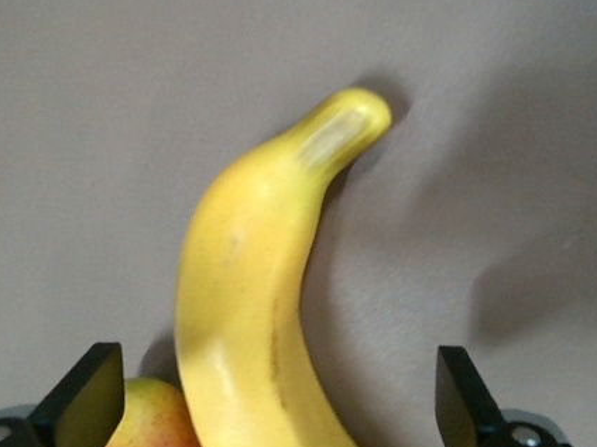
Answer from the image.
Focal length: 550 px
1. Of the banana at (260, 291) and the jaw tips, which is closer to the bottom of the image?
The jaw tips
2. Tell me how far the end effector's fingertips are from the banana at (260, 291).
About 0.030 meters
